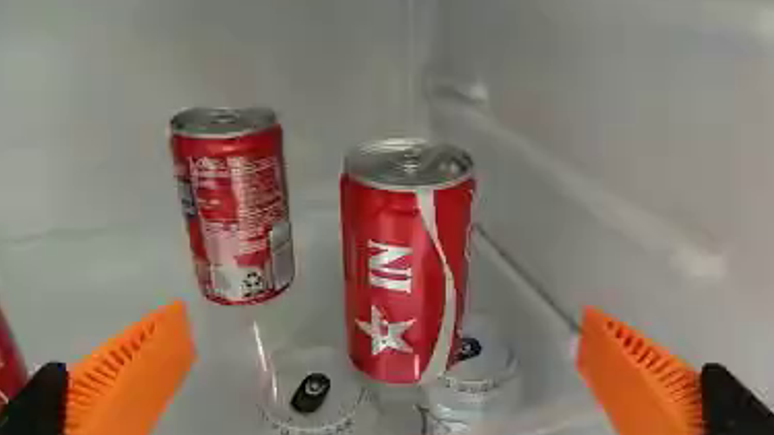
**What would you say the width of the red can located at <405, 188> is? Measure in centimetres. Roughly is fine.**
~5 centimetres

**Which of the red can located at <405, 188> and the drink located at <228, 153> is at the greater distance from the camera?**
The drink

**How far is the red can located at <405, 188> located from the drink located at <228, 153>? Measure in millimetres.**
~102 millimetres

